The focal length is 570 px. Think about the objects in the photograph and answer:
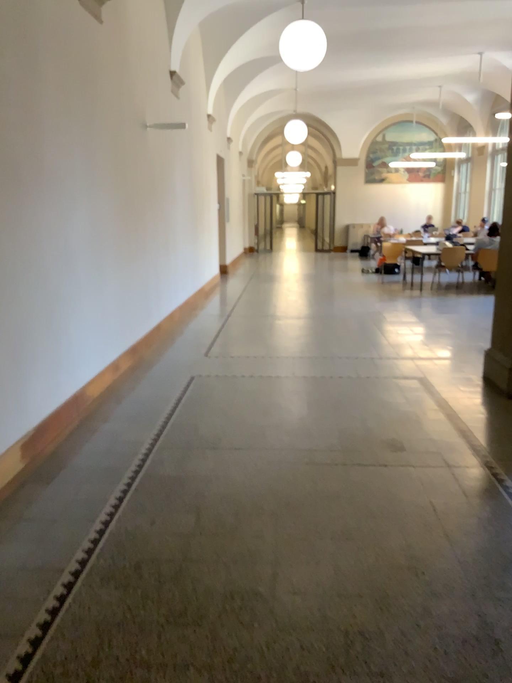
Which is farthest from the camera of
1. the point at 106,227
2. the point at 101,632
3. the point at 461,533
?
the point at 106,227

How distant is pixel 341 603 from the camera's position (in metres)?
2.23

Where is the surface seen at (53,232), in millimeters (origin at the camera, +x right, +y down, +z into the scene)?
(-1306, -660, 3723)

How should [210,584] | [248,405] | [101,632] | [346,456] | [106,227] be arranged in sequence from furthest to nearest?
[106,227]
[248,405]
[346,456]
[210,584]
[101,632]

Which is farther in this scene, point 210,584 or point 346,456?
point 346,456

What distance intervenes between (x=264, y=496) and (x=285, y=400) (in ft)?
5.23

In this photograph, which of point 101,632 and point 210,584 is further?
point 210,584

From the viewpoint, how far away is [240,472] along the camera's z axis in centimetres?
338

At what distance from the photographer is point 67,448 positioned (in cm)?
372

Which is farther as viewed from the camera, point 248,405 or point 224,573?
point 248,405

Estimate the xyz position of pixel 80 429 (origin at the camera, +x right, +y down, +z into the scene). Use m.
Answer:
(-1.23, 0.67, 4.05)

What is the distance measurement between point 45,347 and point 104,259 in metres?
1.35

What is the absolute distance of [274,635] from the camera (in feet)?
6.80

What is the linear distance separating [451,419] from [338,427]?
0.84 meters

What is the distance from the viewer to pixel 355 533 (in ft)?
8.94

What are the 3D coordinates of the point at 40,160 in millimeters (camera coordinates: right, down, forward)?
(-1319, -1066, 3525)

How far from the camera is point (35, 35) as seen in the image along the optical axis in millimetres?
3432

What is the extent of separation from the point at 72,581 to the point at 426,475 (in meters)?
2.00

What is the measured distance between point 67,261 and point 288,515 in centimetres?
229

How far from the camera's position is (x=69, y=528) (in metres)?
2.77

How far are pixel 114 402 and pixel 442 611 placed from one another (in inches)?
121

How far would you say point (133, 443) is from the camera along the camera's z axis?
381 cm

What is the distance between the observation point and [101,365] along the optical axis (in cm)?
481
